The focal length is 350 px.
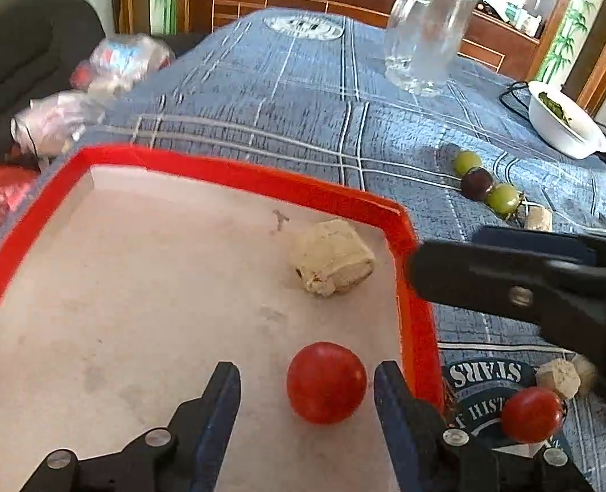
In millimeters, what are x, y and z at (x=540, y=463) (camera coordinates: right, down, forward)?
(55, 49, 55)

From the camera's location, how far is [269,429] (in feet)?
0.416

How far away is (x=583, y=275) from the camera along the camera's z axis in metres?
0.059

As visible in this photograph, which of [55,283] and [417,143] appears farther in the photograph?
[417,143]

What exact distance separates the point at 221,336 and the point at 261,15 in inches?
22.08

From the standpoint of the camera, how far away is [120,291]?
0.500 feet

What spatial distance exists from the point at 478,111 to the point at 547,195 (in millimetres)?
161

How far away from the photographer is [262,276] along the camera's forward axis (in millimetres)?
175

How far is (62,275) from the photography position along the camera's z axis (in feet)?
0.486

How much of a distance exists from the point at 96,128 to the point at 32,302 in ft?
0.504

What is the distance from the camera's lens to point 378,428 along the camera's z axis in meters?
0.134

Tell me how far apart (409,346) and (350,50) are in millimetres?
435

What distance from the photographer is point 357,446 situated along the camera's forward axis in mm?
128

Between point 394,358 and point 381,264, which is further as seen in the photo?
point 381,264

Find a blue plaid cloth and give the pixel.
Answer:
(279,95)

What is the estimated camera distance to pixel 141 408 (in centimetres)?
12.1

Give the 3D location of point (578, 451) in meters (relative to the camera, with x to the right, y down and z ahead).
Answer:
(0.168, 0.119, 0.134)

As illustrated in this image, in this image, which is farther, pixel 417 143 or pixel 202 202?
pixel 417 143
